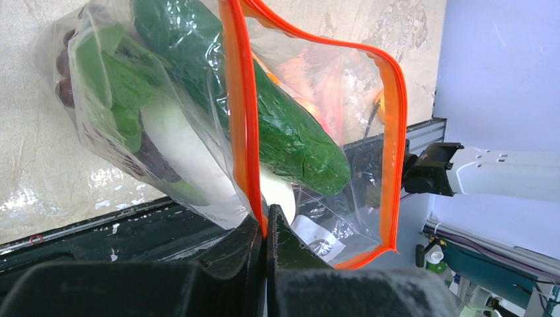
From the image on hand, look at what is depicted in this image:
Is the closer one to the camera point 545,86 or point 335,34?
point 335,34

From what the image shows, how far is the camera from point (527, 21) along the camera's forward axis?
1.866 ft

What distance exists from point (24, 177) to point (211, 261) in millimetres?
254

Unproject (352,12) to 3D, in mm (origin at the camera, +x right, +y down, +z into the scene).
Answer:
(108, -228, 440)

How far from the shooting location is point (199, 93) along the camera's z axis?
141 millimetres

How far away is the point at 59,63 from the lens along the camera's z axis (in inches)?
9.07

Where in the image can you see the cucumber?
[290,139]

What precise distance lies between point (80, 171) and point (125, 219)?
0.213 feet

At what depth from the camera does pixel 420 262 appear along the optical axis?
797mm

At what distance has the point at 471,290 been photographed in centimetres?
83.3

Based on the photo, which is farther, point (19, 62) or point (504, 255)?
point (504, 255)

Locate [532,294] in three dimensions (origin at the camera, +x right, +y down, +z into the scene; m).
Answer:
(0.592, 0.320, 0.672)

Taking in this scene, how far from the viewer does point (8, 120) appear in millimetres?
220

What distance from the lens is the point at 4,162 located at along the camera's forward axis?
0.736ft

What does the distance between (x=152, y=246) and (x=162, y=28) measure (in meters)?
0.25

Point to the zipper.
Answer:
(241, 119)

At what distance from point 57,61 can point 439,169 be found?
48.6 centimetres

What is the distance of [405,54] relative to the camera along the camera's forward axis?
22.04 inches
